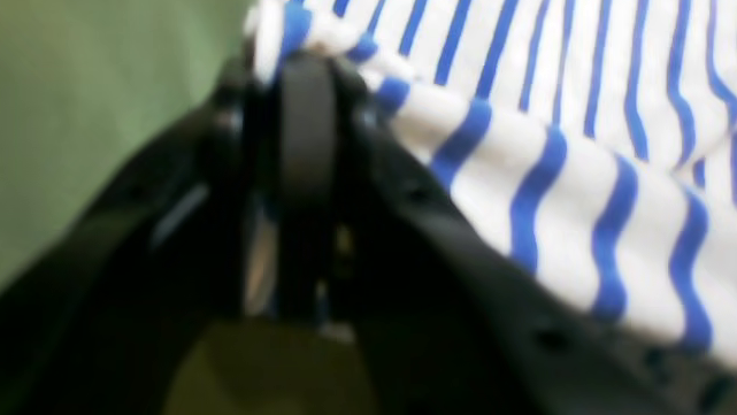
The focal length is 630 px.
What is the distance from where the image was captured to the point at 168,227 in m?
0.079

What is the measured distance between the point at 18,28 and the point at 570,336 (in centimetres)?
20.9

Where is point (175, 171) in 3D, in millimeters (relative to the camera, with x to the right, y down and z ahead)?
(-27, -5, 86)

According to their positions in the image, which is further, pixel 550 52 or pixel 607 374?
pixel 550 52

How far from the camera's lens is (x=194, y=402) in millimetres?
198

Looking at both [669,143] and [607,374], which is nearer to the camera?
[607,374]

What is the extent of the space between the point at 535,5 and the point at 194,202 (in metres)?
0.223

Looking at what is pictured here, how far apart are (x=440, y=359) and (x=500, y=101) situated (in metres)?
0.187

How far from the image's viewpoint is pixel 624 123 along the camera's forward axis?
0.883 feet

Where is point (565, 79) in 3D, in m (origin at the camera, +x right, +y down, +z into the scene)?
(0.079, -0.053, 0.265)

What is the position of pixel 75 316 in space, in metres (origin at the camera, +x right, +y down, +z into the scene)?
(-0.030, 0.011, 0.061)

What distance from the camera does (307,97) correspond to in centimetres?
10.2

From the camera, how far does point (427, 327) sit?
0.269 ft

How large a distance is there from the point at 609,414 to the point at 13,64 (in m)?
0.210

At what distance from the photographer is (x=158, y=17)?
0.712ft

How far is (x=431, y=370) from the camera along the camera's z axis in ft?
0.268

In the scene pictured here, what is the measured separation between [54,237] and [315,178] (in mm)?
133

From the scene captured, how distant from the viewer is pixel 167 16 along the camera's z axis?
218 millimetres

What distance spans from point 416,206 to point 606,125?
0.666ft

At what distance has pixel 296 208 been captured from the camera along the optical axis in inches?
3.97
